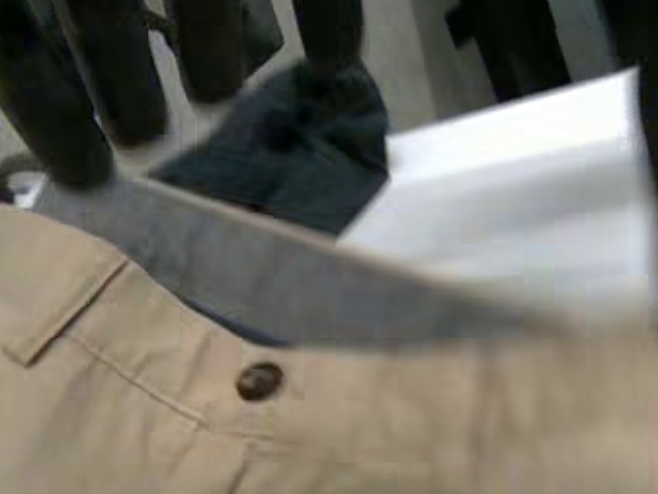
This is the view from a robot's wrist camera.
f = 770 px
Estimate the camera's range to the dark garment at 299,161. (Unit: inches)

Depth: 21.9 inches.

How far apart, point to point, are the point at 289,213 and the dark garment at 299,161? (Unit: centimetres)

Roughly 5.7 centimetres in a straight line.

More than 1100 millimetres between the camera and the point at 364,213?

no

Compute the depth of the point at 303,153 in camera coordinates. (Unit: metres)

Maybe 0.562 metres.

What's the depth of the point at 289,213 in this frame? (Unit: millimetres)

514 millimetres.

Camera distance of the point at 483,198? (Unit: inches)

It's 18.4 inches away.

